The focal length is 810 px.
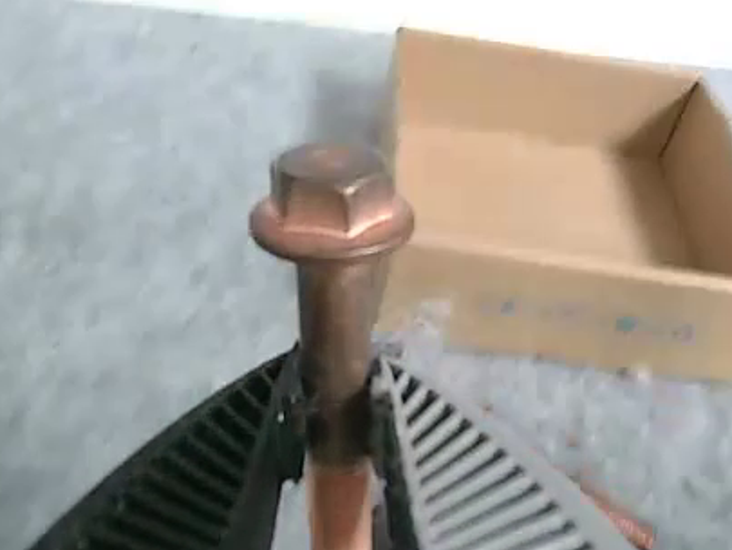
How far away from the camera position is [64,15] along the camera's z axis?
434 millimetres

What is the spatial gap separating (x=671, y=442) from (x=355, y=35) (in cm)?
28.2

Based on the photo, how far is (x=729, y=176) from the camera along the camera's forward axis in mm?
362

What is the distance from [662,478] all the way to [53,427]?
203 mm

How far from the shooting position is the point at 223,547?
0.288 ft

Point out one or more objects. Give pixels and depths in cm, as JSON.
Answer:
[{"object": "copper bolt", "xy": [331, 218], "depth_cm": 10.6}]

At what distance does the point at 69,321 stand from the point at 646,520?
209 millimetres

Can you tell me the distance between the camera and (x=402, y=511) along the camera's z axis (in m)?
0.096

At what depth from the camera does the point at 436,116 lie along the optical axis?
0.406 metres

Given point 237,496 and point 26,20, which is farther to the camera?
point 26,20

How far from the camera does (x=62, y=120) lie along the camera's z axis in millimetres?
372

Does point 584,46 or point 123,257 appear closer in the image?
point 123,257

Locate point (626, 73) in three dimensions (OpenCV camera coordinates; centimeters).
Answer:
(12.4, -9.6, 38.7)

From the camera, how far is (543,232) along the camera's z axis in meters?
0.361

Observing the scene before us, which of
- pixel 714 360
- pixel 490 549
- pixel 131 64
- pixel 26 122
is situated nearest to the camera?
pixel 490 549

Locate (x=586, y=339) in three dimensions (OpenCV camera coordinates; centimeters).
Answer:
(8.1, 2.4, 30.2)

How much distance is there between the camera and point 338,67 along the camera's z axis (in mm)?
436

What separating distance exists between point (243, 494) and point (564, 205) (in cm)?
30.7
